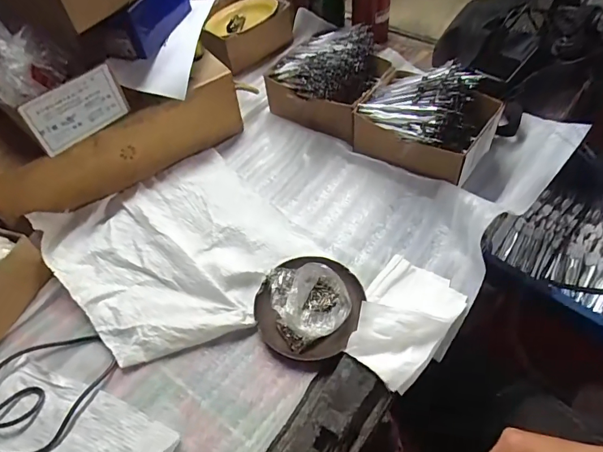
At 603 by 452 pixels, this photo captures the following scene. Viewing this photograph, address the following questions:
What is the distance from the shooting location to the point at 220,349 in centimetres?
45.8

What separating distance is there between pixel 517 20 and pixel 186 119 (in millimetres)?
517

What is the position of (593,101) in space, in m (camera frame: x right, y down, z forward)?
(0.464, -0.197, 0.691)

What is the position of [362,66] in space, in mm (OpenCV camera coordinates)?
(87, -229, 623)

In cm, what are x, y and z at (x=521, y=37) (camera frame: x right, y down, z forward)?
(34.2, -29.4, 67.6)

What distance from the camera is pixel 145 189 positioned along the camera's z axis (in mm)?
579

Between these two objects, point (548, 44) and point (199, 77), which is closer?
point (199, 77)

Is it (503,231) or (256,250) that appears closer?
(256,250)

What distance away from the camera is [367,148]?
58.7cm

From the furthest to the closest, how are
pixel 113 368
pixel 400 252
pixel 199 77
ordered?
pixel 199 77
pixel 400 252
pixel 113 368

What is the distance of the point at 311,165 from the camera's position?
0.596m

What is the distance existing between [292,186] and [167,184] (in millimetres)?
170

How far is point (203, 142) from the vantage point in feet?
2.048

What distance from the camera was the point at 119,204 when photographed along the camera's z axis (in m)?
0.572

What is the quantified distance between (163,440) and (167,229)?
0.796ft

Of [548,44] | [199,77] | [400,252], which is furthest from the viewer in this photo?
[548,44]

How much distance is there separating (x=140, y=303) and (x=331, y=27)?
0.555 m

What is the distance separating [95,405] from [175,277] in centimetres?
15.1

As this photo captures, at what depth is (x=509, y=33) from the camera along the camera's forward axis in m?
0.661

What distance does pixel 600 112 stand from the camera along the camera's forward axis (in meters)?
0.696

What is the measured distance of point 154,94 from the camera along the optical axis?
0.547 metres

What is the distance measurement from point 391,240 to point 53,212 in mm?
427
